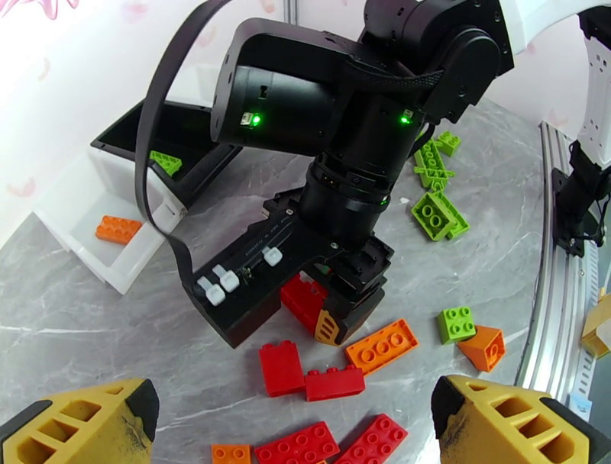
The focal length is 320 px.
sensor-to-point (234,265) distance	18.2cm
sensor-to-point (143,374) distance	26.7cm
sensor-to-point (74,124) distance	42.3cm
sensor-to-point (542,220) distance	36.9cm
